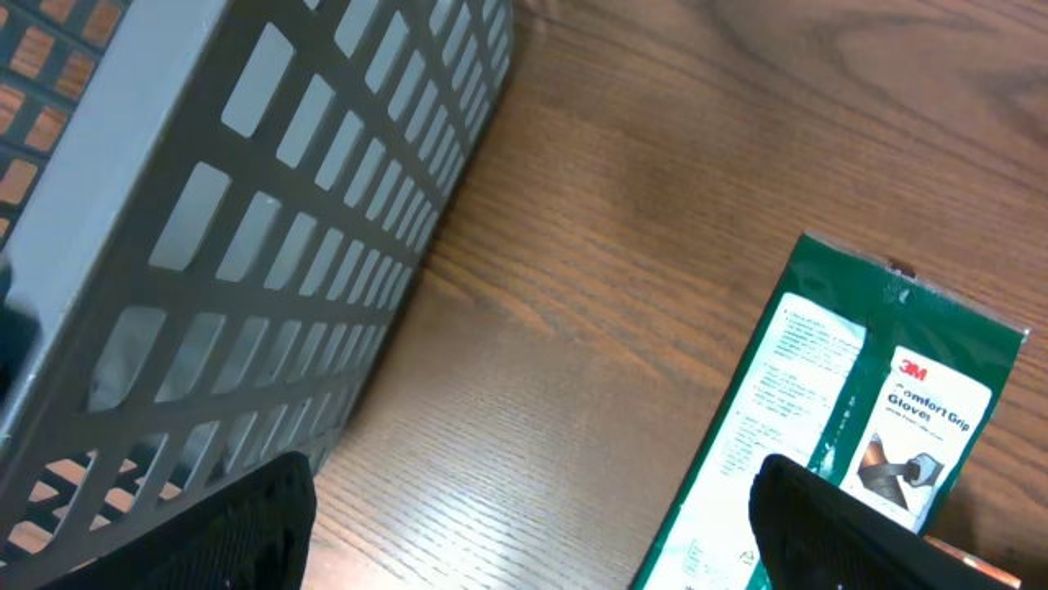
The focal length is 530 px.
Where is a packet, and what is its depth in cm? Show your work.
Location: (878, 359)
Edges: (722, 404), (937, 508)
Span in the image = √((937 - 722)² + (508 - 404)²) = 239 px
True span ≈ 13.2 cm
Distance from the camera = focal length · true span / span in the image = 530 · 13.2 / 239 = 29.3 cm
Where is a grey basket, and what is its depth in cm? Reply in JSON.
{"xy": [226, 212], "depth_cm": 13.1}
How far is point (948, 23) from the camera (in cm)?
34.2
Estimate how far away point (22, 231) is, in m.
0.084
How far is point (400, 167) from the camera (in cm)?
22.2
